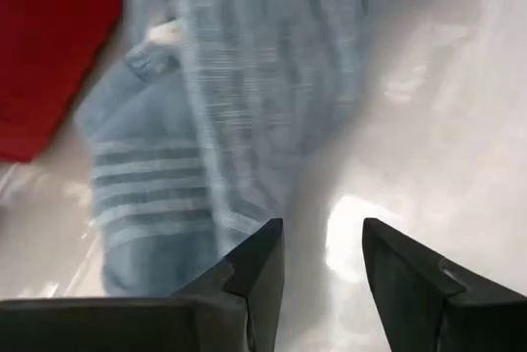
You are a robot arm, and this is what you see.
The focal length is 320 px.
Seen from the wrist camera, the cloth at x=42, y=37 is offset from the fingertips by 26.0cm left.
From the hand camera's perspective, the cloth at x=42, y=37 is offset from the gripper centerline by 8.2cm up.
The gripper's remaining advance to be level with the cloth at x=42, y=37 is 24.1cm.
